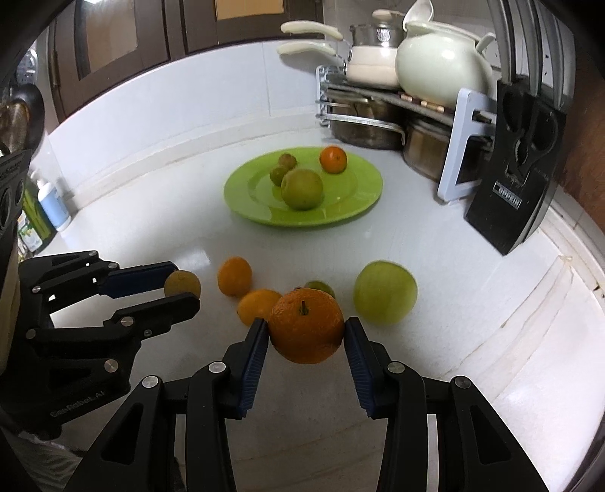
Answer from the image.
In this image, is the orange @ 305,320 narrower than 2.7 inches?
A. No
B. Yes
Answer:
B
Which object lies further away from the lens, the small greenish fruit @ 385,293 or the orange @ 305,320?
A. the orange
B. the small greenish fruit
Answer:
B
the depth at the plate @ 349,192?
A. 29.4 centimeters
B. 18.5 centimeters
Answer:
A
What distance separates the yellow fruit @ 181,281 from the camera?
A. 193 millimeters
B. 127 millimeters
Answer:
B
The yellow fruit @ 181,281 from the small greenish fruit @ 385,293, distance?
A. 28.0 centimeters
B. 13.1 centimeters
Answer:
B
